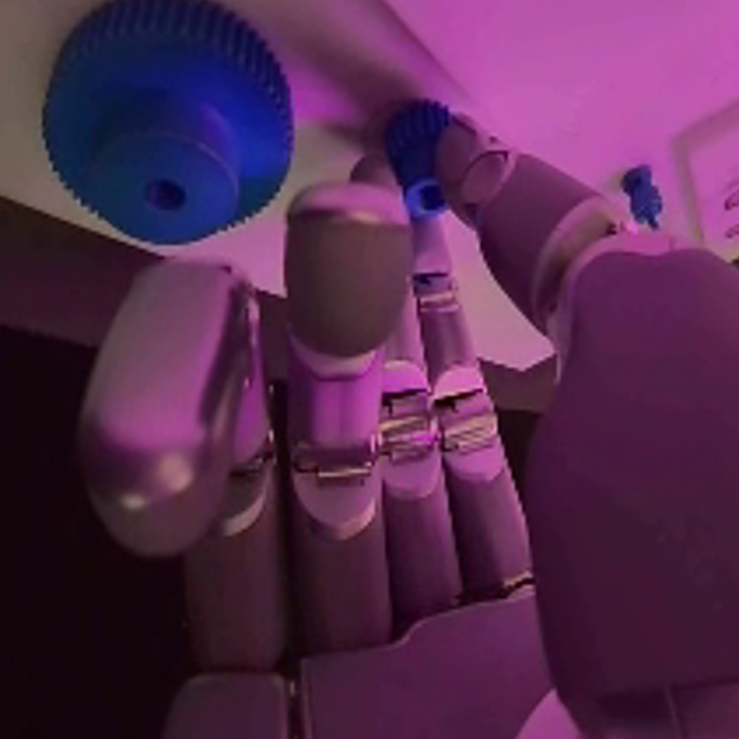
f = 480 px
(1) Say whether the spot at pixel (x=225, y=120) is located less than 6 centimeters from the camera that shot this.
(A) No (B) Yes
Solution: A
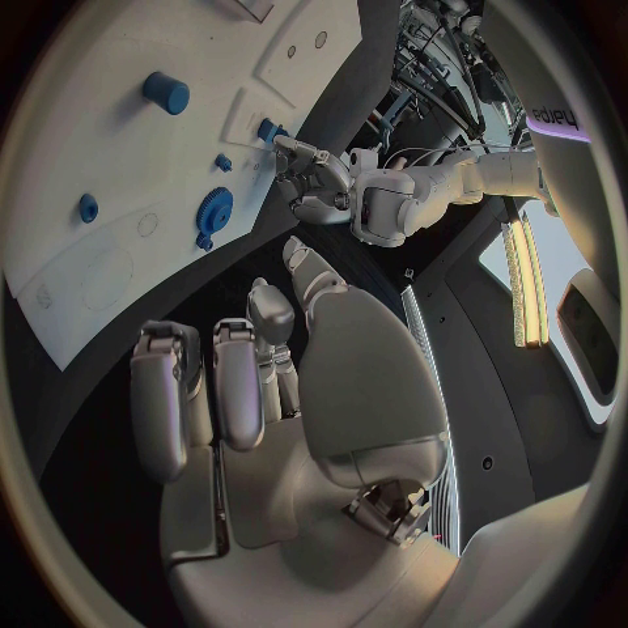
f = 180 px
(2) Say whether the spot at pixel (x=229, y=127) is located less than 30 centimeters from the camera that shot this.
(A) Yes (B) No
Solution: A
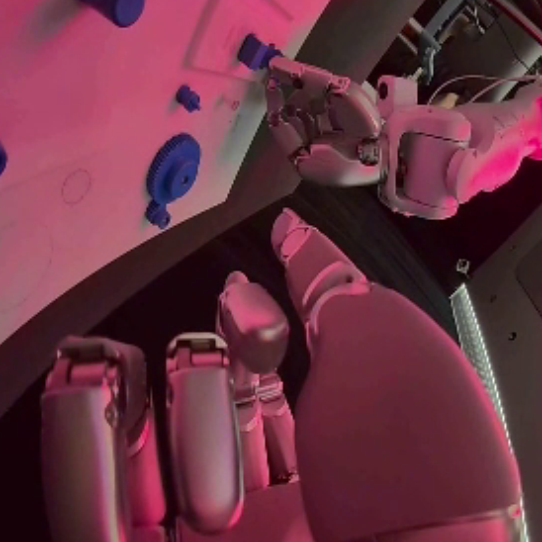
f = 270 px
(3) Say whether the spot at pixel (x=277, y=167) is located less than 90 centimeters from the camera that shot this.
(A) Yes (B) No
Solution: A
